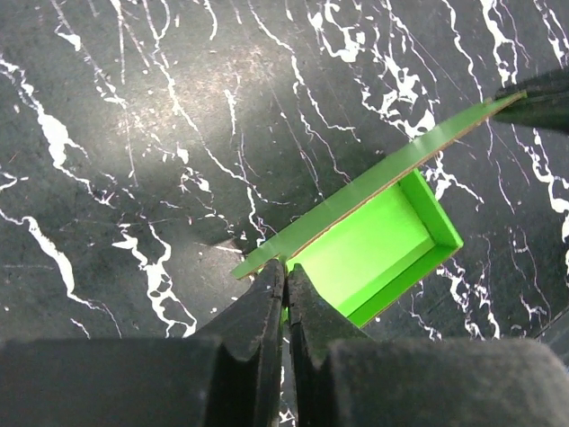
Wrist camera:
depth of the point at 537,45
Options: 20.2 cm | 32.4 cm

32.4 cm

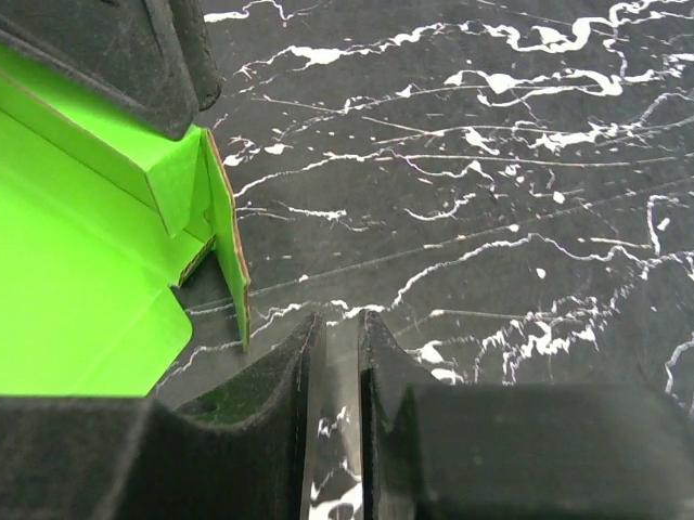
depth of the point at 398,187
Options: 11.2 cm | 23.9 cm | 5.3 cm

23.9 cm

